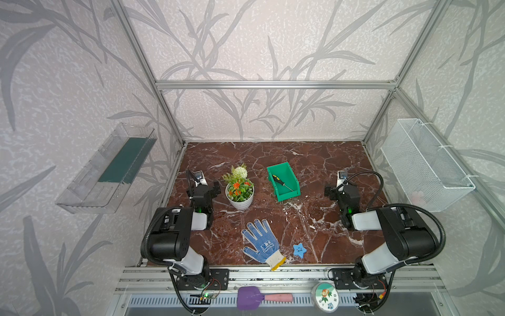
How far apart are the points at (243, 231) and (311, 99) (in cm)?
76.2
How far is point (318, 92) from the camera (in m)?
1.029
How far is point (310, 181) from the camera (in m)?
1.047
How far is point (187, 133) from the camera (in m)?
1.226
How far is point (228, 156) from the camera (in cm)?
116.8
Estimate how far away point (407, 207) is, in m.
0.522
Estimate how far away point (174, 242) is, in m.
0.455
